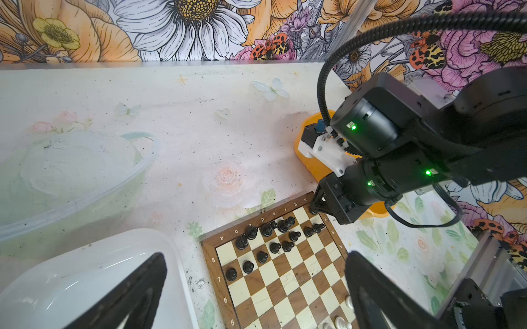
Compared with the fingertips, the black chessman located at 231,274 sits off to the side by 1.4 inches left.
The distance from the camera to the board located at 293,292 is 11.3 inches.
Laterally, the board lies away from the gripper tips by 2.3 inches right.
